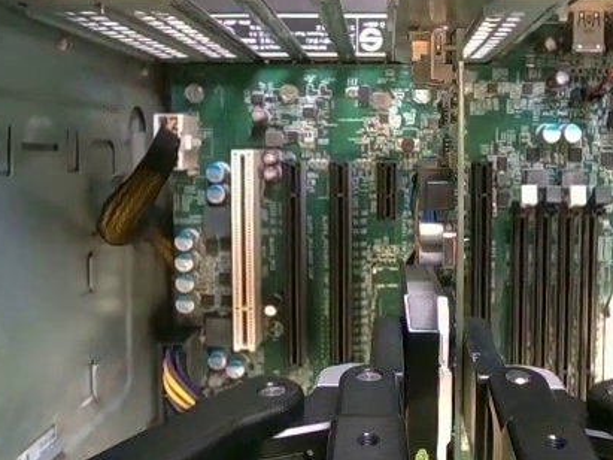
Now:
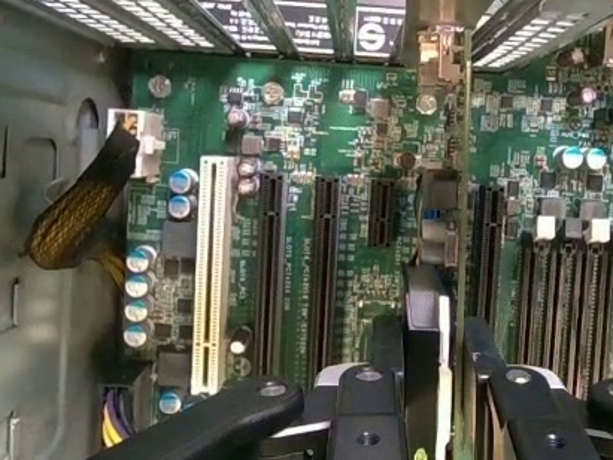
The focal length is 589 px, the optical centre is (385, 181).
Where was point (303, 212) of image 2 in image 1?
[320, 194]
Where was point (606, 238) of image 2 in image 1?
[583, 201]
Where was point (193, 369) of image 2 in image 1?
[234, 331]
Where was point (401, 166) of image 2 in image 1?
[403, 149]
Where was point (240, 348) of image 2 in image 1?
[273, 312]
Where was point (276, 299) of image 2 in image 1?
[301, 269]
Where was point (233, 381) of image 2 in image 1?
[268, 344]
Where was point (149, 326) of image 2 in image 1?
[196, 296]
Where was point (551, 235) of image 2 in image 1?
[534, 201]
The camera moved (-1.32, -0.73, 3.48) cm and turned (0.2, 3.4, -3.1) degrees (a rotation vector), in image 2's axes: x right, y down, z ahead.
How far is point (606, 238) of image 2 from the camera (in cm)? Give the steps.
Match in image 1: (583, 201)
Lens distortion: small
Corrected for the turn = (583, 201) rotated by (-0.2, -3.4, 3.1) degrees = (543, 212)
Disparity in x = 543 − 606 = -63 px
Pixels from centre = 543 − 385 = 158 px
Depth = (focal length × move right − pixels from centre × move ahead) ÷ disparity = (589 × (-1.32) − 158 × 3.48) ÷ (-63) = (-777.48 − 549.84) ÷ (-63) = -1327.32 ÷ (-63) = 21.1 cm
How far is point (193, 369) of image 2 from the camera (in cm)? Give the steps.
Match in image 1: (234, 331)
Lens distortion: small
Corrected for the turn = (234, 331) rotated by (-0.2, -3.4, 3.1) degrees = (188, 326)
Disparity in y = 326 − 369 = -43 px
Pixels from centre = 326 − 181 = 145 px
Depth = (focal length × move down − pixels from centre × move ahead) ÷ disparity = (589 × (-0.73) − 145 × 3.48) ÷ (-43) = (-429.97 − 504.6) ÷ (-43) = -934.57 ÷ (-43) = 21.7 cm
